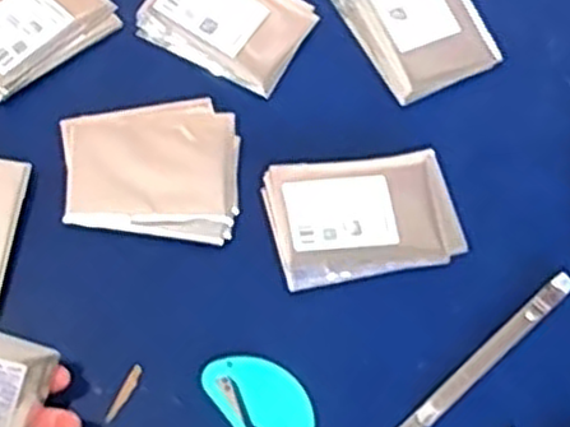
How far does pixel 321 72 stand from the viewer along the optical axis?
24.17 inches

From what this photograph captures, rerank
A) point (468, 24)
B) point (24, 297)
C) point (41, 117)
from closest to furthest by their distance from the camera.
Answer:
point (24, 297) → point (41, 117) → point (468, 24)

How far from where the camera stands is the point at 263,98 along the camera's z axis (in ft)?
1.97

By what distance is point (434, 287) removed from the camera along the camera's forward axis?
0.56 metres

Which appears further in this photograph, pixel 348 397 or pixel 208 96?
pixel 208 96

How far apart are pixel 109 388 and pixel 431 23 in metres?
0.33

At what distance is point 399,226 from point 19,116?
257 mm

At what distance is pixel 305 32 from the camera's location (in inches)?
24.39

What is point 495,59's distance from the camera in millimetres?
629

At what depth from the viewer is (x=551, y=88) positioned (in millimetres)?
627

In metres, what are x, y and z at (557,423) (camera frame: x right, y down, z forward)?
(0.156, 0.122, 0.534)

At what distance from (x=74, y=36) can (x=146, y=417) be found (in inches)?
10.41

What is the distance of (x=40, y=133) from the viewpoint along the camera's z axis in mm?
566

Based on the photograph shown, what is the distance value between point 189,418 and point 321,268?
0.12m

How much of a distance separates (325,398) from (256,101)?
0.20 meters

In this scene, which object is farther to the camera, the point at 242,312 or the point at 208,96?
the point at 208,96

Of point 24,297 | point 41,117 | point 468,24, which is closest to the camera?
point 24,297

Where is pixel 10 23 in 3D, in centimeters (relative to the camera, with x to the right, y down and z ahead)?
(-18.4, -12.9, 58.2)

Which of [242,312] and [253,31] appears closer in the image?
[242,312]

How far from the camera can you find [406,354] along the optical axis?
21.45 inches

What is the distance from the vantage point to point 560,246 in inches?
22.99

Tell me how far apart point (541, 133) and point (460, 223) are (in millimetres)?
86

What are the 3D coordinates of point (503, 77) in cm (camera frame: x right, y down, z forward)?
(14.3, -9.1, 62.5)
